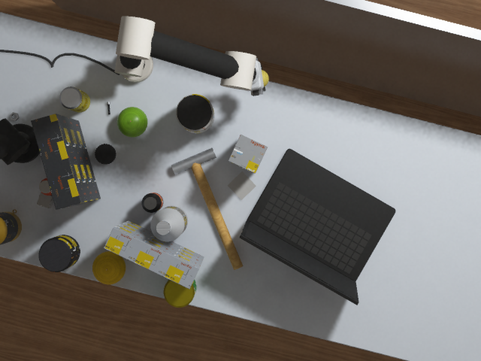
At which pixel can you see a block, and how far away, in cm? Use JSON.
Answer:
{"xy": [45, 201], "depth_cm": 237.3}

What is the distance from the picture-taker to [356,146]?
2403 mm

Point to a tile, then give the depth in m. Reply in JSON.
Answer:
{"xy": [241, 185], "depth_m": 2.402}

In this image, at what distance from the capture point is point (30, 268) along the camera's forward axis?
3.327 m

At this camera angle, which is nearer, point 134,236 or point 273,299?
point 134,236

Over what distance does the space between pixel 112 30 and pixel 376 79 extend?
3.047 feet

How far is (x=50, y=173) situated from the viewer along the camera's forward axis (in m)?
2.102

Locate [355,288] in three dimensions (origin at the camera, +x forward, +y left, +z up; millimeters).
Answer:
(2325, -277, -259)

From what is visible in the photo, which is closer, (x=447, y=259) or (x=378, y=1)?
(x=447, y=259)

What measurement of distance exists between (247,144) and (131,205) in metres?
0.381

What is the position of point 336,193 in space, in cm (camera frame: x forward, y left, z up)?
(239.3, -23.6, -3.2)

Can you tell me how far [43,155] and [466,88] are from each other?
1.254 meters

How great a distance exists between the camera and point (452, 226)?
2405 millimetres

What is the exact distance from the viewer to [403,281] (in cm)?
240.7

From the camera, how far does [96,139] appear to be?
2.403 metres

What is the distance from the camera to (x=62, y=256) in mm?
2284

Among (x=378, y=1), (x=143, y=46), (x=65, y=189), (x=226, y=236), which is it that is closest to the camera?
(x=143, y=46)

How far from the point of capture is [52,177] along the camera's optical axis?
210.3 cm

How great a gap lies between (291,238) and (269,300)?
0.539 ft
